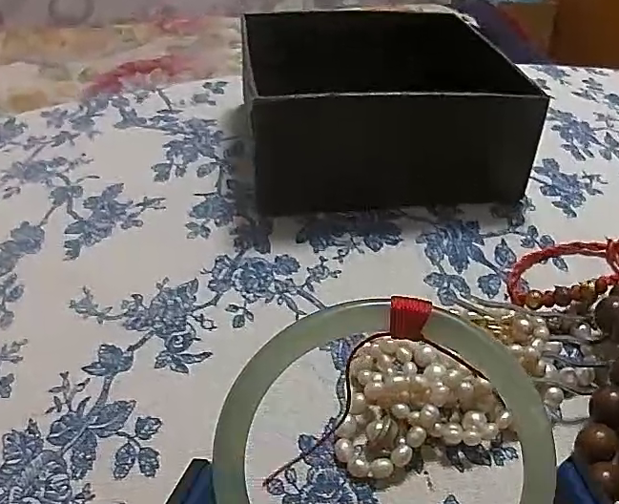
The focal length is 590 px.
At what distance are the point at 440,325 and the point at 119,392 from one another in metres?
0.114

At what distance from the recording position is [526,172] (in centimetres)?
26.0

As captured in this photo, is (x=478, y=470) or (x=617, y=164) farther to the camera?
(x=617, y=164)

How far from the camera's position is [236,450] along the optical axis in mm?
113

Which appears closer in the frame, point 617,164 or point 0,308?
point 0,308

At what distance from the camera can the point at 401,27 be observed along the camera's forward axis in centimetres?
33.2

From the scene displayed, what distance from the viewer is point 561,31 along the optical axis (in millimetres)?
1787

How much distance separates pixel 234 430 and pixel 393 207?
168mm

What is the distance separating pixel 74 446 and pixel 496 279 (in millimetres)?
169

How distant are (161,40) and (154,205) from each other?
112.3 cm

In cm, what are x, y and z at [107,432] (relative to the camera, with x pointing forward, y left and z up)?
(17.2, 6.5, -5.5)

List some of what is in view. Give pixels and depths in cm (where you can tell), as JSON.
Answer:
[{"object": "bangle", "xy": [382, 467]}, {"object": "pearls", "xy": [425, 409], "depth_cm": 16.2}]

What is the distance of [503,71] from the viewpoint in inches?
10.91

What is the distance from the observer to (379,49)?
0.338 metres

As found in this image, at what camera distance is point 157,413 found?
6.99 inches

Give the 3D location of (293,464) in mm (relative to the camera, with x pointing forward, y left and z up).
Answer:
(164, 6, -62)

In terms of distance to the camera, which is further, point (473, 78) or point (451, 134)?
point (473, 78)

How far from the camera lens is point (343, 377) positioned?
189mm
